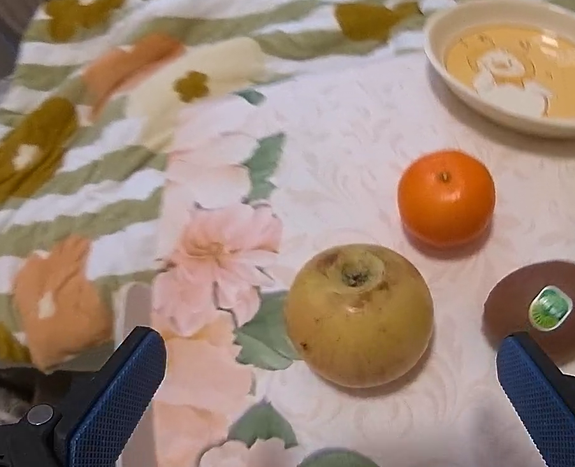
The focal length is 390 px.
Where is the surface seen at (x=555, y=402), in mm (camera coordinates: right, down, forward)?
(60, 40, 68)

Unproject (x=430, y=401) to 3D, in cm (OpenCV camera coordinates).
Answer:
(7.3, 8.9, 18.3)

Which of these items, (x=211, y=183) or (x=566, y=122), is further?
(x=211, y=183)

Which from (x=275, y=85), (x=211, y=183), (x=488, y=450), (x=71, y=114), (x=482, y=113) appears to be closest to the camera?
(x=488, y=450)

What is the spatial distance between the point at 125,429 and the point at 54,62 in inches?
41.93

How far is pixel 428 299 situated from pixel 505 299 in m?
0.041

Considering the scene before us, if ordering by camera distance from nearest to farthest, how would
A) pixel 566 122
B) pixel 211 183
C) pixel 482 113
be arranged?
pixel 566 122
pixel 482 113
pixel 211 183

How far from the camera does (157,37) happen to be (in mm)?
762

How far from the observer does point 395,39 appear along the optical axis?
594 millimetres

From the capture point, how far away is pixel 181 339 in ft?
0.785

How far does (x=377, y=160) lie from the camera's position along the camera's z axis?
0.903 ft

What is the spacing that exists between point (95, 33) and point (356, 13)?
0.651 m

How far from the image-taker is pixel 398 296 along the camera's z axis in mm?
162

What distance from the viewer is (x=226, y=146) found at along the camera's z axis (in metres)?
0.324

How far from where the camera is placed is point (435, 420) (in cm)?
17.7

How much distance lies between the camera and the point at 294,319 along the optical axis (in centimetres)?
17.7

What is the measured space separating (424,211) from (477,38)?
239 mm

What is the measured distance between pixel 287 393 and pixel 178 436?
0.241ft

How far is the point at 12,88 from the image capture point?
0.800 m

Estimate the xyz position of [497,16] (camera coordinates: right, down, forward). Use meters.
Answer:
(0.209, -0.223, 0.314)

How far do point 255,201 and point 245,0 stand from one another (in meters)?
0.739

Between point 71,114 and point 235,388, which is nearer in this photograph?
point 235,388
